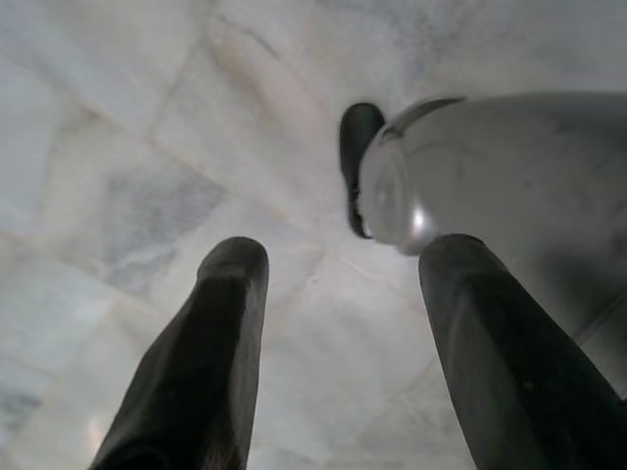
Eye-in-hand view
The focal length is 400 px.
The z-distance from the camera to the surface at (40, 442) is 78.6cm.
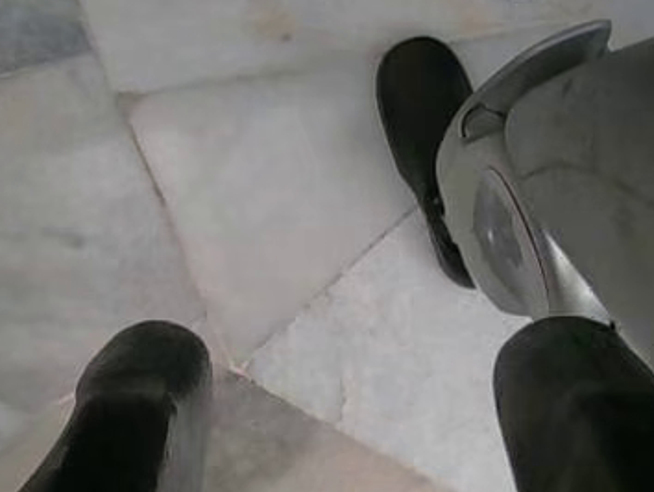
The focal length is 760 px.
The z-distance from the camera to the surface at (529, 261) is 23.4cm.
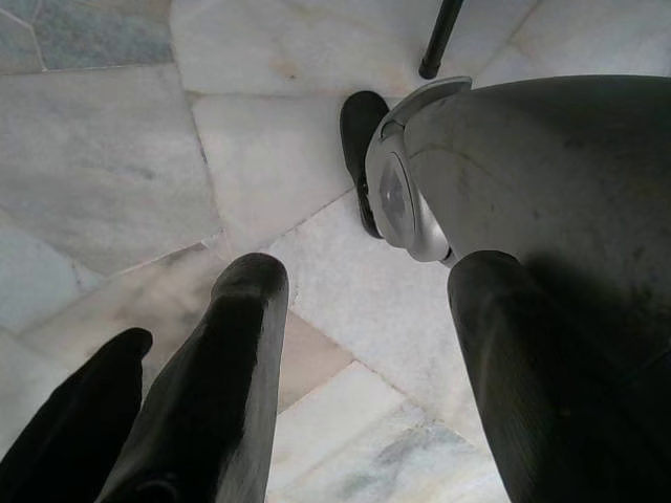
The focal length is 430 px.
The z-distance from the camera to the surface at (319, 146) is 57.4cm.
